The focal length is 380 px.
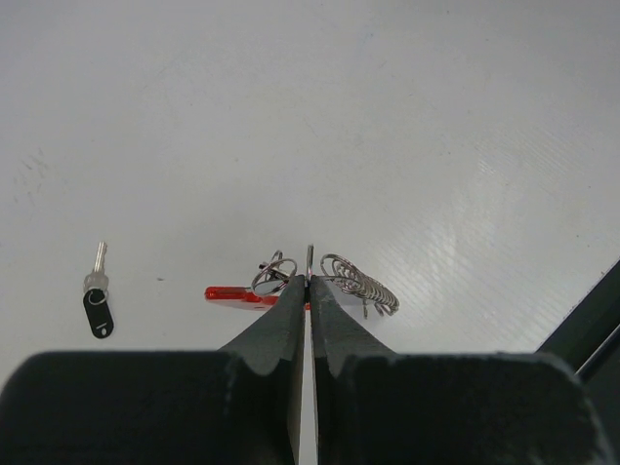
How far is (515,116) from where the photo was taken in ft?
1.124

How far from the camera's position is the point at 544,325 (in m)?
0.299

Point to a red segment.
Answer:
[231, 294]

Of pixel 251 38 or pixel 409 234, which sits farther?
pixel 251 38

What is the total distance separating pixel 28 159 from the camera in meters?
0.410

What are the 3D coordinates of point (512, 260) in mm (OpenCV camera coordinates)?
(167, 23, 314)

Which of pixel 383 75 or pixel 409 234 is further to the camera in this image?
pixel 383 75

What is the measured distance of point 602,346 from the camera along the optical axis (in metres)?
0.291

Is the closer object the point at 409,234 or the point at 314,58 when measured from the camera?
the point at 409,234

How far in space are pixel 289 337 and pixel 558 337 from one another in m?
0.296

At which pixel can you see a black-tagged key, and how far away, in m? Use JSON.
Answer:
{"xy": [97, 309], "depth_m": 0.353}

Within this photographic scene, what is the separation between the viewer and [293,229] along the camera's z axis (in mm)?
348

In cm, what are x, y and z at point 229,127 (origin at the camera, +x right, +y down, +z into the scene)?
(-8.0, -10.5, 38.2)

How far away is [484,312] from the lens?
30.7 centimetres

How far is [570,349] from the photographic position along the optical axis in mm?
293

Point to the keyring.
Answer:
[360, 282]

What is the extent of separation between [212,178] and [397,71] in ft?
0.680

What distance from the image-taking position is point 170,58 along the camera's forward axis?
41.4 centimetres

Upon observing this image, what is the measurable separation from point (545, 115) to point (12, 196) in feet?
1.745

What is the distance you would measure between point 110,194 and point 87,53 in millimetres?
179
